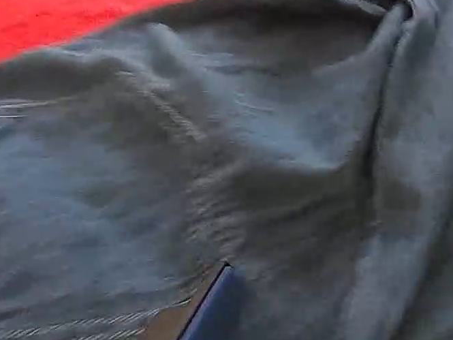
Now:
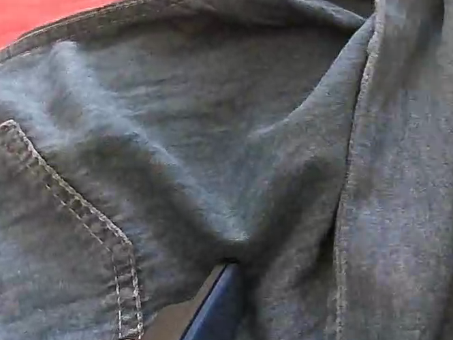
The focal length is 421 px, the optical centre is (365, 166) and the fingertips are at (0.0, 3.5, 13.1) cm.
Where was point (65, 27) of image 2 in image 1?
[151, 16]
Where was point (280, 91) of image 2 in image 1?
[323, 64]
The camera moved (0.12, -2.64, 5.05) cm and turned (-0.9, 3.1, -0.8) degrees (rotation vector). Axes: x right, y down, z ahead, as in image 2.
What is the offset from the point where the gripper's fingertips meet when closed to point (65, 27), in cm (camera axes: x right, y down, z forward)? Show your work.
In image 1: (151, 16)
Lens distortion: too large to triangulate
Depth ≈ 12.1 cm
Right of the camera ≈ -11.2 cm
Down from the camera ≈ -5.2 cm
Offset = (right, down, depth) − fingertips = (-11.2, -5.2, 12.1) − (0.0, 3.5, 13.1) = (-11.2, -8.7, -1.0) cm
Would the fingertips close on that exact spot? no
